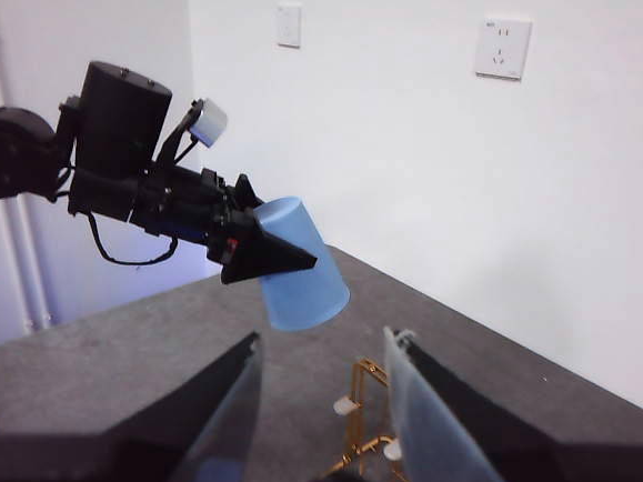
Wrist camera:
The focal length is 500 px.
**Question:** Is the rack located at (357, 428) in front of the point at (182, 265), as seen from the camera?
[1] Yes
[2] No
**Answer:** 1

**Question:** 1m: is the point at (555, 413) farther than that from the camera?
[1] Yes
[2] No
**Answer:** 2

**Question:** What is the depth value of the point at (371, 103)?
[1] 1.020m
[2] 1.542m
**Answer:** 1

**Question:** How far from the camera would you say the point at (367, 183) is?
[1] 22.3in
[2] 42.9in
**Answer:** 2

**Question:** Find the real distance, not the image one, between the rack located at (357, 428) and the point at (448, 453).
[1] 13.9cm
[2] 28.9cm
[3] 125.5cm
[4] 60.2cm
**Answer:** 4

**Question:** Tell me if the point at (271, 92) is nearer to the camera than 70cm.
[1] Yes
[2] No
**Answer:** 2

